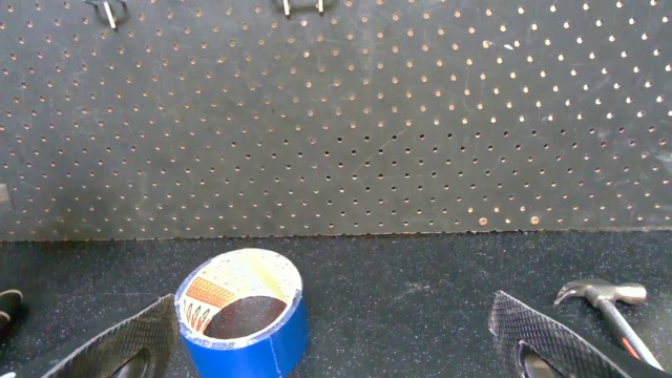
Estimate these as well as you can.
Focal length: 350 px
Q1. Moving the pegboard @ column 381, row 116 toward the tape roll @ column 223, row 293: up or down, as seen in the picture?
A1. down

Q2. The hammer @ column 601, row 292 doesn't move. Which direction in the frame, up or down, does the pegboard @ column 381, row 116 have to travel to reach it?
A2. down

Q3. Moving the hammer @ column 601, row 292 toward the pegboard @ column 381, row 116: is that a move to the left or to the right in this view?
A3. left

Q4. Is the hammer @ column 601, row 292 sitting left or right of the tape roll @ column 223, row 293 in the photo?
A4. right

Q5. Does the gripper overshoot the hammer @ column 601, row 292 with its fingertips when it advances 0.067 m in its pointing direction? (yes/no)
A5. no

